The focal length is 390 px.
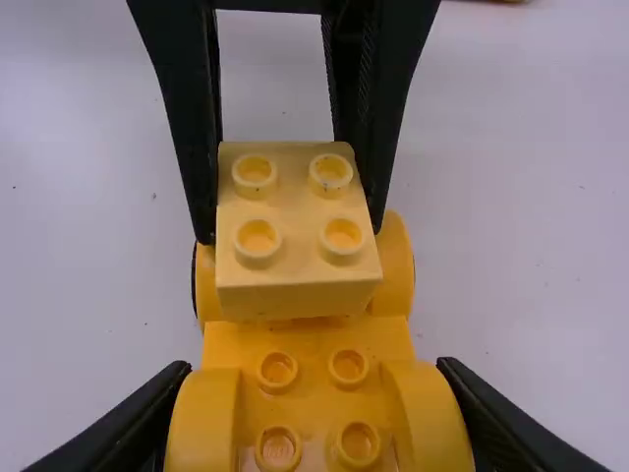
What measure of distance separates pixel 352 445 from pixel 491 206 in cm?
11.6

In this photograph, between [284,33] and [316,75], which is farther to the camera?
[284,33]

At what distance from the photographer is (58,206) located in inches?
5.58

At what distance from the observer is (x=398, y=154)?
17.4 cm

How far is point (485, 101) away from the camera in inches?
8.23

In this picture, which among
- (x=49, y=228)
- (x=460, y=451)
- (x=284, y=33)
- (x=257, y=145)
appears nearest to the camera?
(x=460, y=451)

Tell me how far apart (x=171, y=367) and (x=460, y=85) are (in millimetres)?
212

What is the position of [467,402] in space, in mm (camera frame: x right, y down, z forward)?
(29, 31, 74)

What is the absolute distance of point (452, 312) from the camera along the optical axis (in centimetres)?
12.4

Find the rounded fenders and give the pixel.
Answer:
[203,424]

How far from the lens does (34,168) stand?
0.505ft

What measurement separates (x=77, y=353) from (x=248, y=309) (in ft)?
0.21

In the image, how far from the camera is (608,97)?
22.1cm

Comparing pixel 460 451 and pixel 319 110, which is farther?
pixel 319 110

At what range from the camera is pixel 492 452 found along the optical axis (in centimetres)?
6.5

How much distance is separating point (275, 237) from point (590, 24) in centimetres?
35.0

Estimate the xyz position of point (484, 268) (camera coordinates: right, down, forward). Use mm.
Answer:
(60, 10, 136)

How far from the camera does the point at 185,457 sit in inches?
2.56
